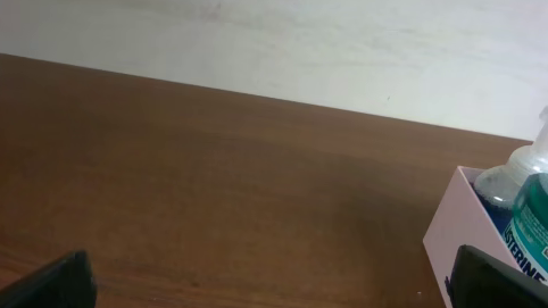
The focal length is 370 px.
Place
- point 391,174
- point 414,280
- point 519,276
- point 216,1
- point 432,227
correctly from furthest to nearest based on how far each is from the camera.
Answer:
1. point 216,1
2. point 391,174
3. point 432,227
4. point 414,280
5. point 519,276

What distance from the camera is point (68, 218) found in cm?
33.8

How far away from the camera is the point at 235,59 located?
60.2 cm

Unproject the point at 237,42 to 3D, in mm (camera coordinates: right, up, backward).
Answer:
(-60, 180, -587)

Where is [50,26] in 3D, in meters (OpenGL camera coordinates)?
(-0.374, 0.213, -0.606)

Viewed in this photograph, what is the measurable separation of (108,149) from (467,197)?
384mm

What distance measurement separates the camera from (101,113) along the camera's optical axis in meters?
0.510

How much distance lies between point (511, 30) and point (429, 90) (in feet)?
0.464

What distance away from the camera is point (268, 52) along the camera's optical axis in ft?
1.939

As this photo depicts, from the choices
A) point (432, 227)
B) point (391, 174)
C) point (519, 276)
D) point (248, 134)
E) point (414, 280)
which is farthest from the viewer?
point (248, 134)

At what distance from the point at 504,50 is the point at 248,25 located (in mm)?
394

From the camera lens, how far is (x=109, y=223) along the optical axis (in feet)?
1.116

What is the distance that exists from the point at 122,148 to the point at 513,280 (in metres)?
0.437

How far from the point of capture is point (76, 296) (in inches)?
3.49

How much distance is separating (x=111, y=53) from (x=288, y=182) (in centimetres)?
40.2

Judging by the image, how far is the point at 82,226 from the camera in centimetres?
33.2

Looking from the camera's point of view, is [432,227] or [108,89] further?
[108,89]

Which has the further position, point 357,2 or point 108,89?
point 108,89

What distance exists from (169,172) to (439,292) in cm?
29.5

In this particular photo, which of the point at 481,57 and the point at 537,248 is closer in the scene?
the point at 537,248

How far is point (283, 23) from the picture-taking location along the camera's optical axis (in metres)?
0.564

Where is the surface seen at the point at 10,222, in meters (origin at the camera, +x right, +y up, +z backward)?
(-0.232, -0.060, -0.327)

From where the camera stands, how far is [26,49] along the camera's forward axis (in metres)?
0.631
